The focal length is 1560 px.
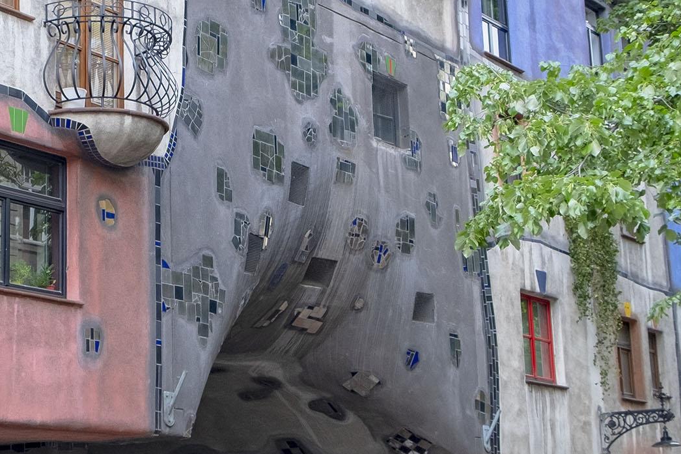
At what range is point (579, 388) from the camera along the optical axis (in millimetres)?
24255

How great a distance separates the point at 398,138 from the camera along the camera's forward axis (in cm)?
2043

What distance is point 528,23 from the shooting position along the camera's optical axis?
24.9 metres

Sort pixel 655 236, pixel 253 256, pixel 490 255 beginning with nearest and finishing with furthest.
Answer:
pixel 253 256
pixel 490 255
pixel 655 236

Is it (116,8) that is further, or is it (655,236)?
(655,236)

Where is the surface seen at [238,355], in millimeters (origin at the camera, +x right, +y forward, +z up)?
(-1260, 19348, -1587)

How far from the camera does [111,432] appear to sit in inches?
601

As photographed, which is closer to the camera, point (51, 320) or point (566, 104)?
point (51, 320)

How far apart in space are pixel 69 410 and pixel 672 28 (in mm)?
9508

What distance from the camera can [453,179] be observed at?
21.5 metres

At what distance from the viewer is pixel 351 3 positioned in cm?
1964

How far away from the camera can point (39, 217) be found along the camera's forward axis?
48.8 ft

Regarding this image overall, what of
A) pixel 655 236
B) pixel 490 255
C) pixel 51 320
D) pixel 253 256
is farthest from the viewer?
pixel 655 236

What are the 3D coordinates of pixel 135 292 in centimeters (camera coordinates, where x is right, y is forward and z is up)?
(-203, 1550, -65)

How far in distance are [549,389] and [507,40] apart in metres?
5.34

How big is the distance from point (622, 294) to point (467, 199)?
5925 mm

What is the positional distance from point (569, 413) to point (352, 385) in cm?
511

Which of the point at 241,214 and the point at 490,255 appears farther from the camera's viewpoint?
the point at 490,255

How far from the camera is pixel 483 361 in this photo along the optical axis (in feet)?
70.5

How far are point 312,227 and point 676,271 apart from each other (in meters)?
13.0

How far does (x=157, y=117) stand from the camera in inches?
595

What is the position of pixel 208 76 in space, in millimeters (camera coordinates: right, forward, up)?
(-1413, 16678, 1613)

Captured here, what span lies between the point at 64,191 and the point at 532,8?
12.0 meters
